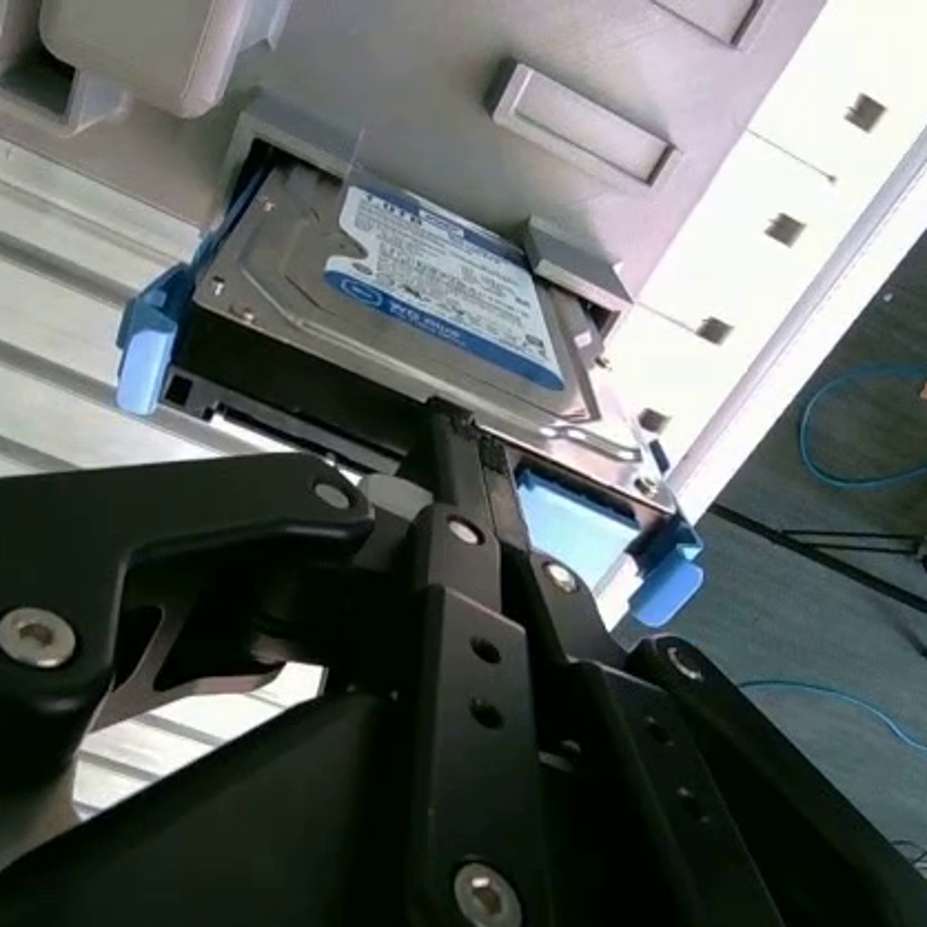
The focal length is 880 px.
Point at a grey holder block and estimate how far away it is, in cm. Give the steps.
Pixel: (533, 105)
Opposite edges: (496, 86), (664, 176)
Apparent span = √((664 - 496)² + (176 - 86)²) = 191 px
True span ≈ 5.8 cm
Depth = focal length · true span / apparent span = 880 · 5.8 / 191 = 26.7 cm
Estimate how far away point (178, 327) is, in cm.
15.3
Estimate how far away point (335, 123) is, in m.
0.270
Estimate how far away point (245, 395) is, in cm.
16.2
